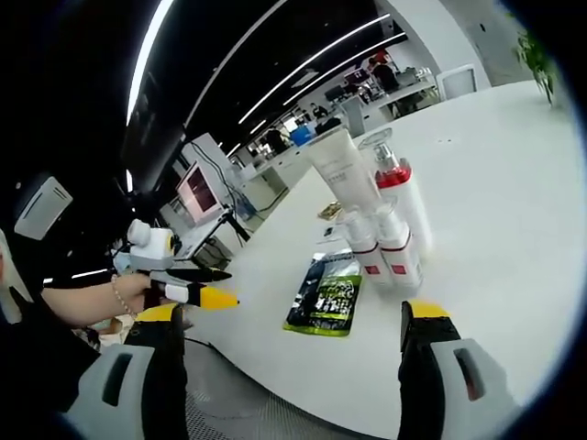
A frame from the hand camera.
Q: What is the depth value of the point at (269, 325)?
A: Close to 0.29 m.
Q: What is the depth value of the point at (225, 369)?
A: Close to 0.25 m.
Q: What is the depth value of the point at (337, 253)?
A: Close to 0.34 m.
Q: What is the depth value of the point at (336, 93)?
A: Close to 4.41 m.
